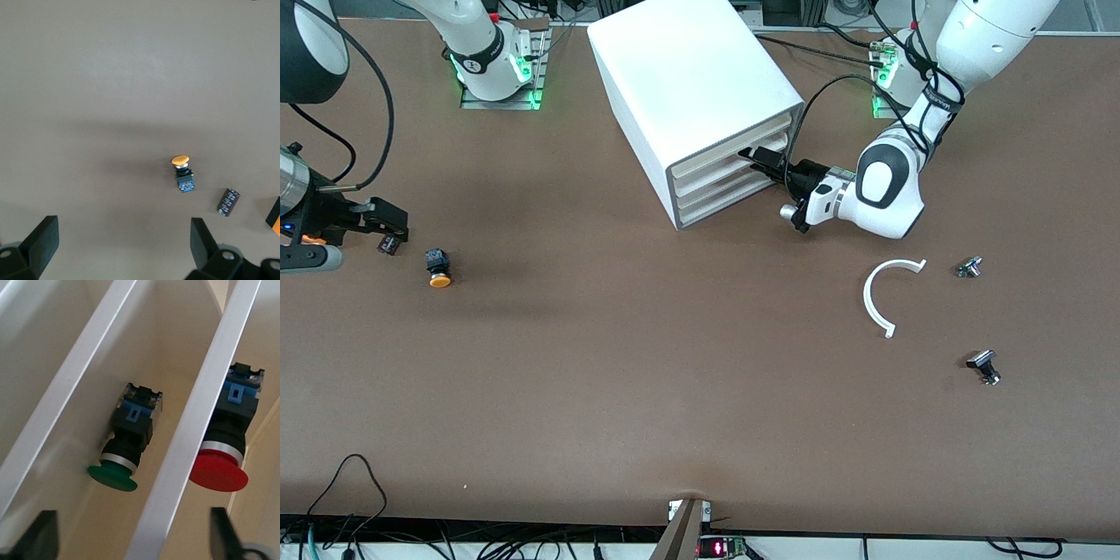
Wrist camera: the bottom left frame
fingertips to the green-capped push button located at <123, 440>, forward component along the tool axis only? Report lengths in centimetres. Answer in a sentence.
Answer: In the gripper's forward direction, the gap from the tips to the green-capped push button located at <123, 440> measures 8 cm.
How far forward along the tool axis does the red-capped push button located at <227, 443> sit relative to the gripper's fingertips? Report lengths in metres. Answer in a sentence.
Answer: Along where the gripper points, the separation between its tips and the red-capped push button located at <227, 443> is 0.04 m.
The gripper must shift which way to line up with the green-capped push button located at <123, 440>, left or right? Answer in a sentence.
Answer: To line up with the green-capped push button located at <123, 440>, the gripper must shift left.
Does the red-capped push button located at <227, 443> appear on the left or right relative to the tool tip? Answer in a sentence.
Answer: The red-capped push button located at <227, 443> is positioned to the gripper's right.
